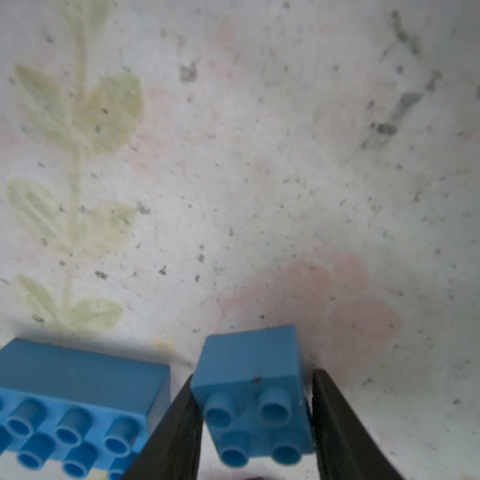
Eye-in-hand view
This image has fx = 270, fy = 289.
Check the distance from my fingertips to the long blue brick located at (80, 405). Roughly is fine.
Approximately 2 in.
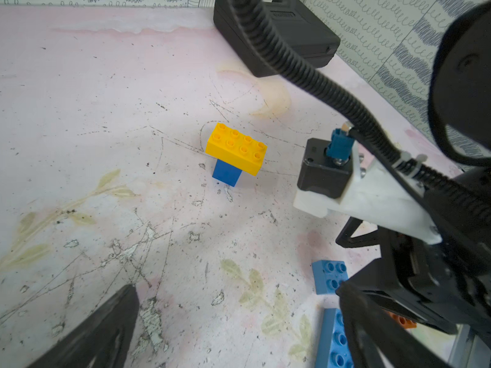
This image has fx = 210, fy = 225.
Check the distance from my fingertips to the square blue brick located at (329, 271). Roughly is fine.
Approximately 7 in.
